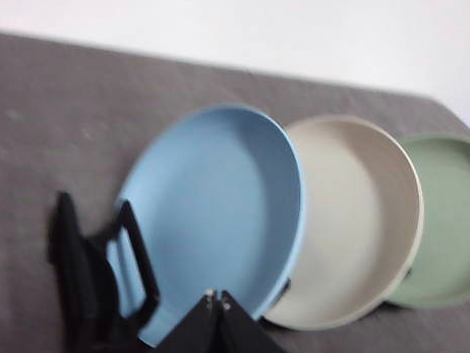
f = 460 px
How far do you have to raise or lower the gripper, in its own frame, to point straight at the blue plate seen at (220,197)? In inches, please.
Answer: 2.1 inches down
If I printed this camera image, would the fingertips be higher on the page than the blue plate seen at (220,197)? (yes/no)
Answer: No
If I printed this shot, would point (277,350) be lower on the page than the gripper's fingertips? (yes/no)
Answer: Yes
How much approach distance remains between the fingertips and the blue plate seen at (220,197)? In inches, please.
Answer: About 10.1 inches
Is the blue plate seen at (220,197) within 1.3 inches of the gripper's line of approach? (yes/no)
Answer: No
